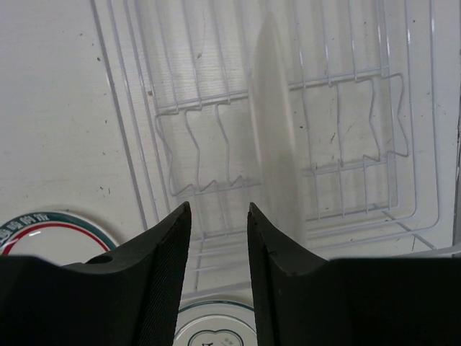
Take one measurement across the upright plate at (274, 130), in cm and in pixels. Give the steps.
True size ≈ 5.2 cm
Edge pixels: (253, 134), (294, 128)
Size in pixels = √((294 - 253)² + (134 - 128)²) = 41 px
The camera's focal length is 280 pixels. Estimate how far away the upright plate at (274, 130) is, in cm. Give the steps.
Distance = focal length × true size / size in pixels = 280 × 5.2 / 41 = 35.5 cm
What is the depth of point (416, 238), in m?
0.387
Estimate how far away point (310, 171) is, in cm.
36.6
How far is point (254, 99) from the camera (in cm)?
34.7
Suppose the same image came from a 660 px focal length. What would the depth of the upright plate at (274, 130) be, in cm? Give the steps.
Distance = focal length × true size / size in pixels = 660 × 5.2 / 41 = 83.7 cm
